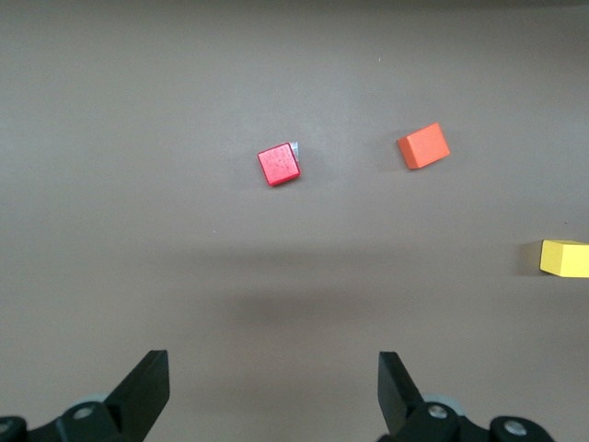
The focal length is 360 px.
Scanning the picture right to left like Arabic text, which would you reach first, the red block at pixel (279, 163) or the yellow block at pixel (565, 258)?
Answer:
the yellow block
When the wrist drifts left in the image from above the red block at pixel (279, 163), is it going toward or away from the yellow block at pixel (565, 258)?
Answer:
away from
